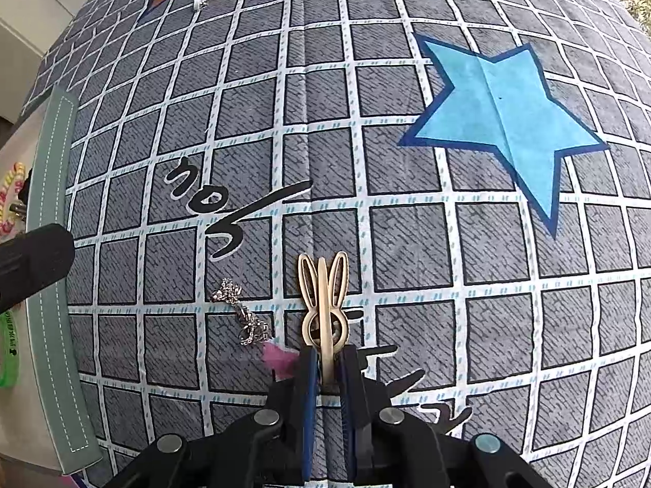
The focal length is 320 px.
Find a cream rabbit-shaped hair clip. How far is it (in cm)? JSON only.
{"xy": [323, 291], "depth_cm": 12.6}
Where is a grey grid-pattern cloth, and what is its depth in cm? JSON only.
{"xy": [570, 342], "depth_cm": 10.7}
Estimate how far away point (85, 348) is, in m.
0.147
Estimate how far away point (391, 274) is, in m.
0.123
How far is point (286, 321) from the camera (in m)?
0.128
